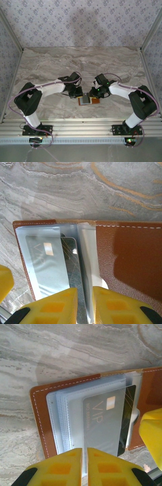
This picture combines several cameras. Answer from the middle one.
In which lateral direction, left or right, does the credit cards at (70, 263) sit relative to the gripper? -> Left
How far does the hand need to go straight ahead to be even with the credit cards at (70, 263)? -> Around 0.020 m
